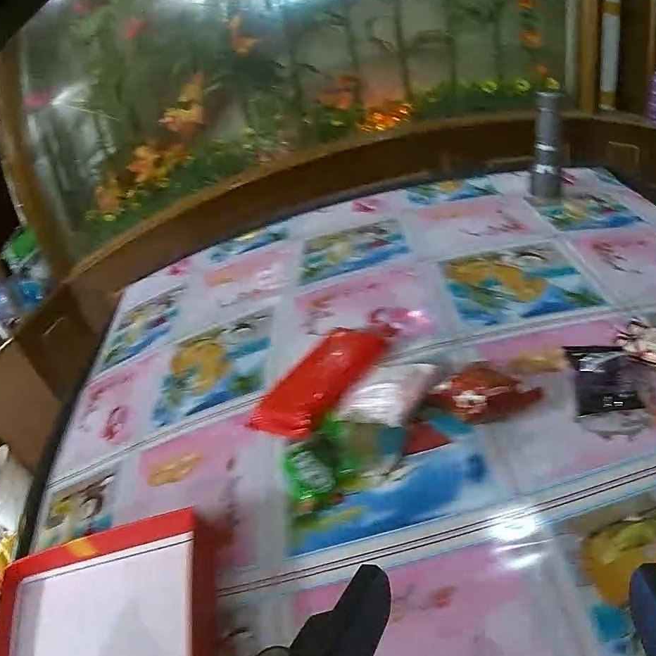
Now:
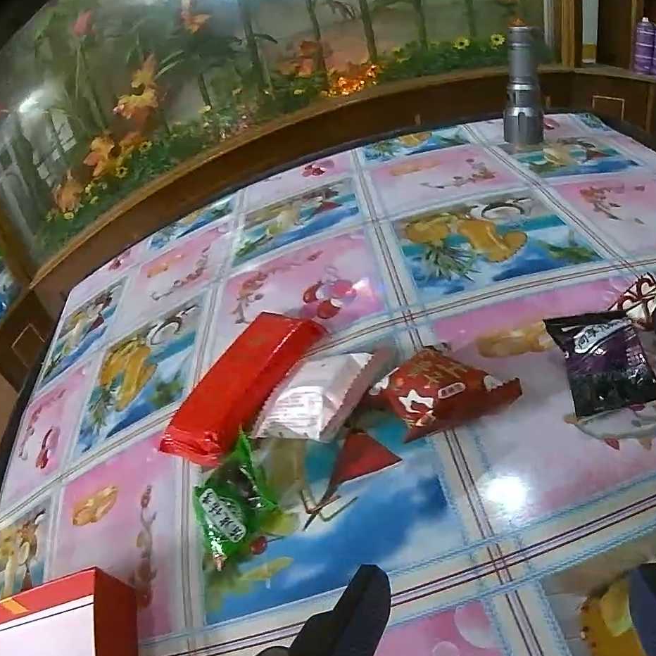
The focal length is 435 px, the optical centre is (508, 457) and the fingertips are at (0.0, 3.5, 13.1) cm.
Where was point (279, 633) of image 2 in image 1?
[354, 560]
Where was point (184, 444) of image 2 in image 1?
[273, 422]
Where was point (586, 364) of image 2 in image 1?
[589, 379]
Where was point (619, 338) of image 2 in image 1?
[615, 364]
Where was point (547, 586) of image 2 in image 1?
[556, 529]
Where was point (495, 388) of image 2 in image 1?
[525, 392]
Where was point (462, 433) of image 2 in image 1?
[497, 425]
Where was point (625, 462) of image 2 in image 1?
[614, 449]
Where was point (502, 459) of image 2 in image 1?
[526, 443]
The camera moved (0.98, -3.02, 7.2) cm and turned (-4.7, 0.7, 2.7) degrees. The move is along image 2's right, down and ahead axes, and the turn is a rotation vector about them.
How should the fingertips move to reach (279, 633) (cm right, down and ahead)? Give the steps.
In image 1: (354, 560)
Lens distortion: too large to triangulate
Estimated depth ~ 14.6 cm
Right of the camera ~ -9.1 cm
Down from the camera ~ 7.1 cm
From the fingertips = (right, down, depth) - fingertips = (-9.1, 7.1, 14.6) - (0.0, 3.5, 13.1) = (-9.1, 3.6, 1.5) cm
Between the fingers? no
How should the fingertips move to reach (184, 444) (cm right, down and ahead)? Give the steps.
In image 1: (273, 422)
Lens distortion: too large to triangulate
Estimated depth ~ 18.3 cm
Right of the camera ~ -17.2 cm
Down from the camera ~ -0.7 cm
From the fingertips = (right, down, depth) - fingertips = (-17.2, -0.7, 18.3) - (0.0, 3.5, 13.1) = (-17.2, -4.2, 5.2) cm
Between the fingers? no
